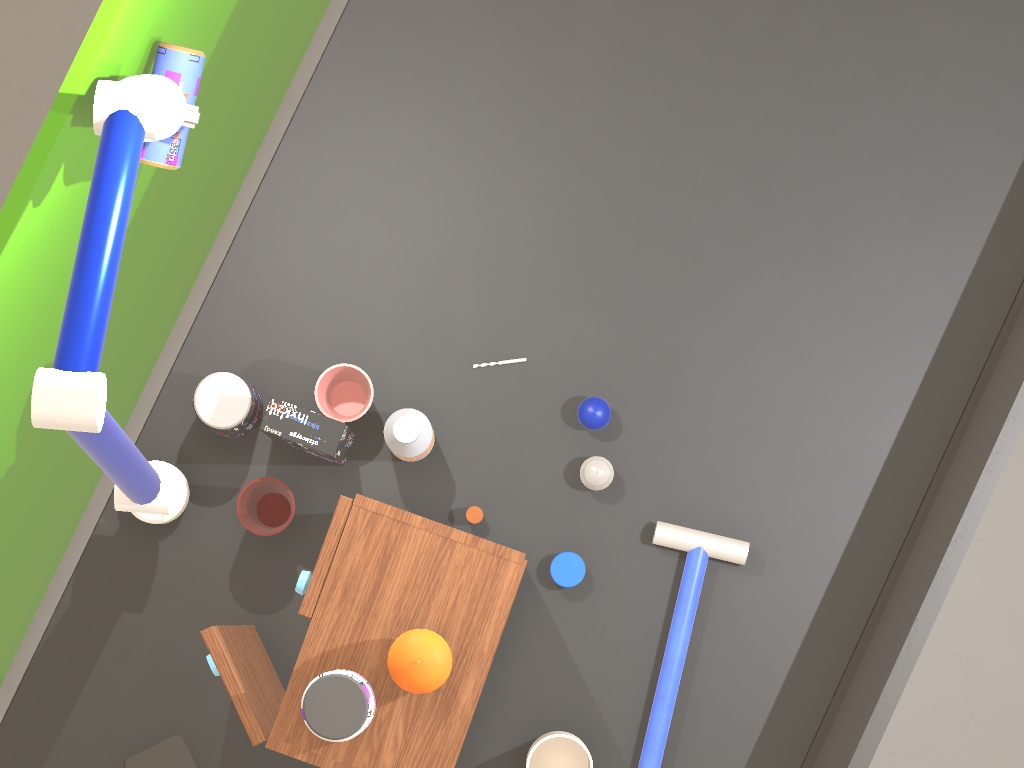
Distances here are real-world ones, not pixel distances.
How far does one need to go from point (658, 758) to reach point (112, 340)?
0.95 m

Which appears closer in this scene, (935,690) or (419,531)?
(419,531)

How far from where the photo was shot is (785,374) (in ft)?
10.79

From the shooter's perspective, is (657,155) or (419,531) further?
(657,155)

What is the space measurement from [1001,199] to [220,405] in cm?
95.2

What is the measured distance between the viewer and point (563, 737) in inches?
127.92

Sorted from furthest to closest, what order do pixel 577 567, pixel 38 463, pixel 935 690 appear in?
1. pixel 935 690
2. pixel 38 463
3. pixel 577 567

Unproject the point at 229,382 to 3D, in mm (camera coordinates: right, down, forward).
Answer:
(-319, -2, 3154)

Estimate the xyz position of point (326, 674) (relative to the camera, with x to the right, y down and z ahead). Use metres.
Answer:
(-0.181, 0.283, 2.725)

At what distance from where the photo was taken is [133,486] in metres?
3.00

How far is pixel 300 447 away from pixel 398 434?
0.409ft

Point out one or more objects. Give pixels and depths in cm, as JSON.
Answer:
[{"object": "hammer", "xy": [682, 623], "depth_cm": 323.9}, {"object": "cap", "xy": [474, 515], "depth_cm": 325.0}]

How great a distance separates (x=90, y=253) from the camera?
8.725 ft

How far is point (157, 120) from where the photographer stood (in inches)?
109.87

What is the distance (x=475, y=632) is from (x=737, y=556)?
0.53 meters

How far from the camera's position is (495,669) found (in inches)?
128.34

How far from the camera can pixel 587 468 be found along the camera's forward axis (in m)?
3.24

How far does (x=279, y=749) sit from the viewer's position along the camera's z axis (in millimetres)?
2797
